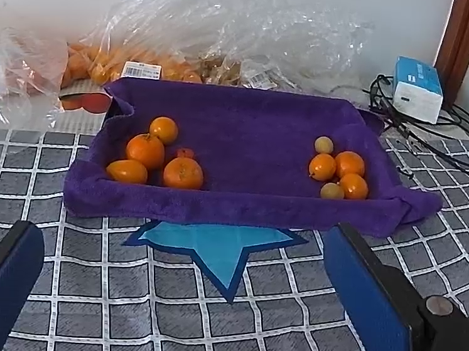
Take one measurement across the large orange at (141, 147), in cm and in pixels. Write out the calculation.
True size ≈ 4.1 cm
Endpoints: (129, 141), (163, 159)
Apparent size = √((163 − 129)² + (159 − 141)²) = 38 px
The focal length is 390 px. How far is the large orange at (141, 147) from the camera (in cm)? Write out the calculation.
Depth = focal length × true size ÷ apparent size = 390 × 4.1 ÷ 38 = 42.1 cm
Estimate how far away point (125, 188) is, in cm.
35.6
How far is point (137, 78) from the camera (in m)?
0.52
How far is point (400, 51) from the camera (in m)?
0.69
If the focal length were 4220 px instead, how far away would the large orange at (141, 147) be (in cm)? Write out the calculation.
Depth = focal length × true size ÷ apparent size = 4220 × 4.1 ÷ 38 = 455.3 cm
